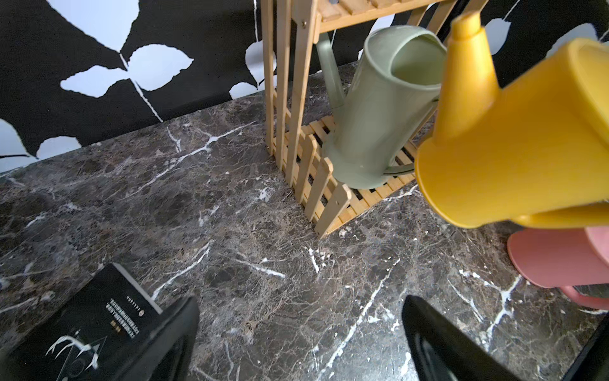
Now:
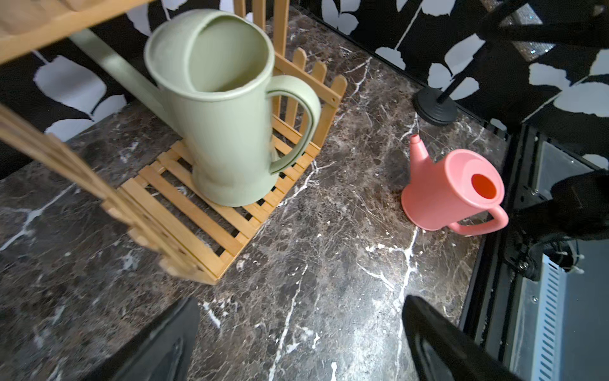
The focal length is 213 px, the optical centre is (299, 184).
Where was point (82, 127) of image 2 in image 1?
[250, 91]
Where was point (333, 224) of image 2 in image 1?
[430, 235]
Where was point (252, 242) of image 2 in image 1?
[355, 219]
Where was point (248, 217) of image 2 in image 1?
[359, 198]
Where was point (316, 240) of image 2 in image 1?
[411, 242]
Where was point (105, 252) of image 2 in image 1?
[249, 181]
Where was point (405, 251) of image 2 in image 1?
[502, 292]
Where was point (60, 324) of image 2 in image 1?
[214, 217]
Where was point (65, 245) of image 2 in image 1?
[226, 166]
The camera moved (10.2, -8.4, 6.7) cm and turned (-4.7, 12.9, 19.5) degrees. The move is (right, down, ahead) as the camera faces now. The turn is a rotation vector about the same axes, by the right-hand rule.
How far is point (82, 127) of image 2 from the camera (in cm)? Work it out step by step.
Same point in image 1: (250, 91)
Lens distortion: small, but non-square pixels can throw off triangulation
Depth by eye ≈ 39.6 cm
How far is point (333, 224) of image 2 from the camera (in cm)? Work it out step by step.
Same point in image 1: (430, 235)
Lens distortion: small
Corrected for the turn = (430, 235) rotated by (4.7, -12.9, -19.5) degrees = (376, 179)
Disparity in y = 179 - 224 = -45 px
Pixels from centre = 179 - 184 = -5 px
Depth = (focal length × move down - pixels from centre × move ahead) / disparity = (213 × (-8.4) - (-5) × 6.7) / (-45) = (-1789.2 - (-33.5)) / (-45) = -1755.7 / (-45) = 39.0 cm
